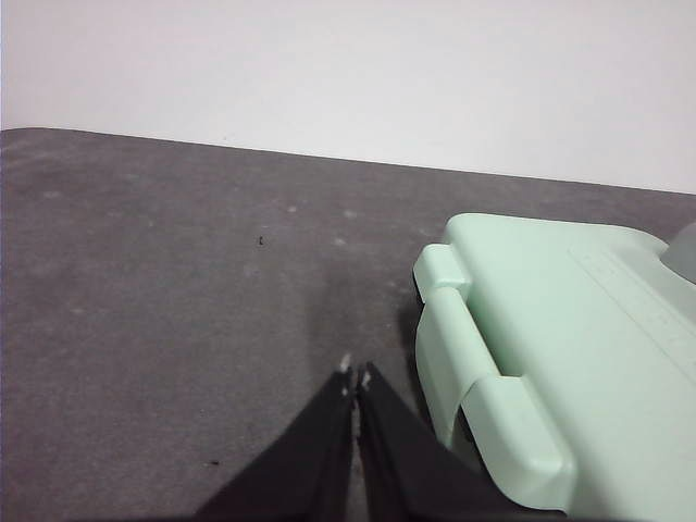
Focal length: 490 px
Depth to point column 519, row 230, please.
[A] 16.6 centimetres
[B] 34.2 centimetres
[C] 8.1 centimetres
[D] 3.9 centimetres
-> [B]
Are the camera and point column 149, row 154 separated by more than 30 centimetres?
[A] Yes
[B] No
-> [A]
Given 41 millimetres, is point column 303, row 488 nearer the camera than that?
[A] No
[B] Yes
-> [A]
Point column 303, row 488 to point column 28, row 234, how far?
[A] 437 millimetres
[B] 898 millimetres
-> [A]
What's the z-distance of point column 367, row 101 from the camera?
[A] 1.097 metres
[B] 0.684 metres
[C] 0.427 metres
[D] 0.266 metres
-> [B]
